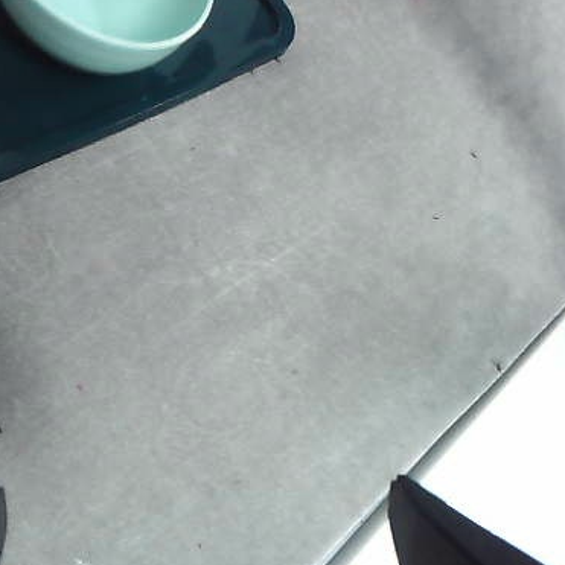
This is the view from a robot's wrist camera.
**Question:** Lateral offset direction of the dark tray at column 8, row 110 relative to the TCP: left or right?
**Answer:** left

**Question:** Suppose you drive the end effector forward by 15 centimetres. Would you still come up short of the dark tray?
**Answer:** yes

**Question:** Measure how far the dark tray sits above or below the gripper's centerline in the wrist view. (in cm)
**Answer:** up by 5

